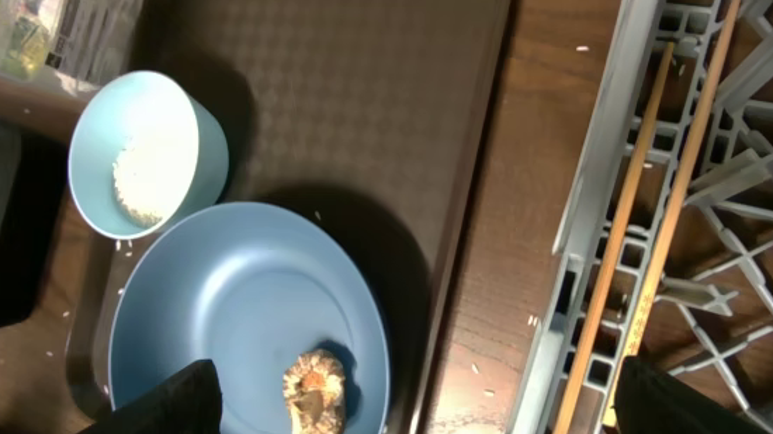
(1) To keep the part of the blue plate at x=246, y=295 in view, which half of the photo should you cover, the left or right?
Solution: right
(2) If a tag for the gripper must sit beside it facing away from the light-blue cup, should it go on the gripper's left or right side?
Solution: right
